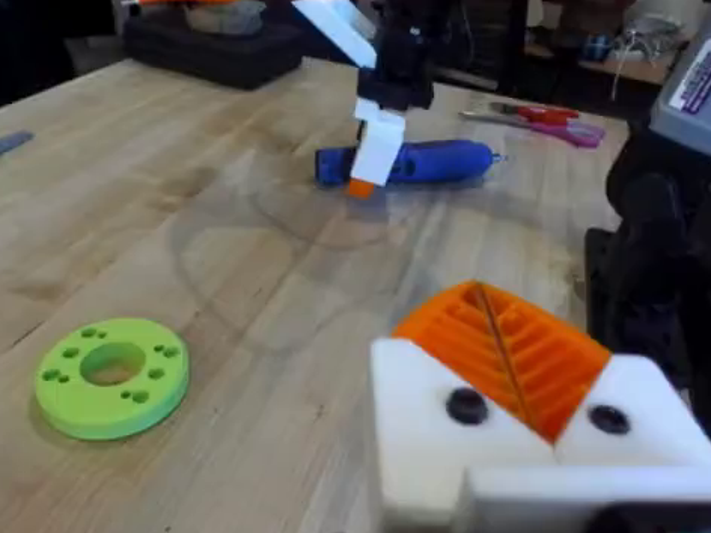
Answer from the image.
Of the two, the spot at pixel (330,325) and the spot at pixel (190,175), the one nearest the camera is the spot at pixel (330,325).
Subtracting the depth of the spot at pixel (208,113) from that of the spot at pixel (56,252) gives -10.6 inches.
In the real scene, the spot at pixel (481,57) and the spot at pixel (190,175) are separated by 53.1 inches, point to point.
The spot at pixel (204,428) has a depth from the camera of 12.9 inches.
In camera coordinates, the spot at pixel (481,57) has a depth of 66.4 inches.
